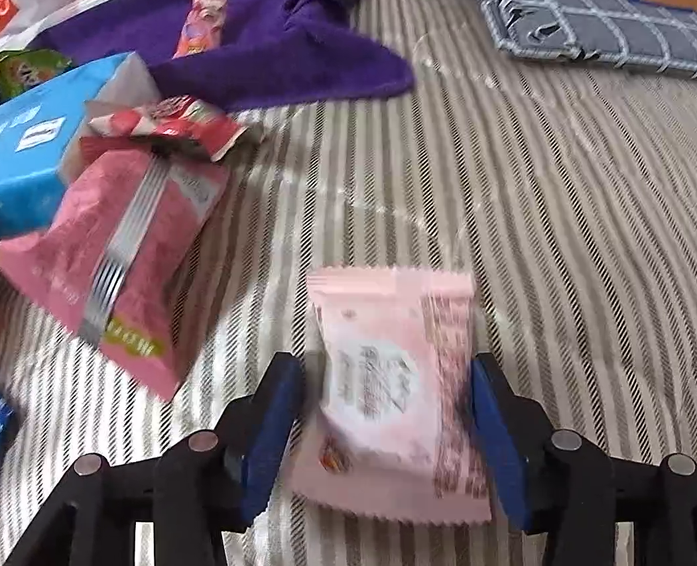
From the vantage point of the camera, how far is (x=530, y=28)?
17.8 centimetres

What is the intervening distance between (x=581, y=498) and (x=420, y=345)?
2.43 inches

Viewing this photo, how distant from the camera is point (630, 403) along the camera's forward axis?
0.11 m

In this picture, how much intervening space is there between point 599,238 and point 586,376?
0.06 m

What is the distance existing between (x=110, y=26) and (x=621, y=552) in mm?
524

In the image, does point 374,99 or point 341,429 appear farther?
point 374,99

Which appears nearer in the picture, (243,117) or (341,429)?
(341,429)

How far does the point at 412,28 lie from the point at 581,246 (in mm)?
191

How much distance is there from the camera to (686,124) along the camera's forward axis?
0.555ft

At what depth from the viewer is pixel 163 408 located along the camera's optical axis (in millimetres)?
128

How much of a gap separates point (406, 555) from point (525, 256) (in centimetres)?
11.0

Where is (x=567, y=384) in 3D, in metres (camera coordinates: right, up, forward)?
(0.069, -0.034, 0.115)

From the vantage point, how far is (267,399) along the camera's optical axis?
9.3 centimetres

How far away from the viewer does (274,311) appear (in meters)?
0.14

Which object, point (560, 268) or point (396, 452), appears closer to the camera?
point (396, 452)

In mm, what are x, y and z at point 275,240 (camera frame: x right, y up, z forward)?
(-28, 16, 157)

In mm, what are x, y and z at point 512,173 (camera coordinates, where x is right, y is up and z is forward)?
(70, 46, 161)

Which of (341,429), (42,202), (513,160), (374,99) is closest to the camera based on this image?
(341,429)

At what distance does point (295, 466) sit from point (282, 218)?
9.5 centimetres

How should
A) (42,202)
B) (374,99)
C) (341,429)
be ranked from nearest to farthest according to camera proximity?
1. (341,429)
2. (42,202)
3. (374,99)

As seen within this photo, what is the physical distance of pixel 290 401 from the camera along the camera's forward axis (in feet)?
0.33

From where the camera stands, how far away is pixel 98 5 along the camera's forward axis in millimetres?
290

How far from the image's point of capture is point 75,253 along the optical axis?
0.10 metres
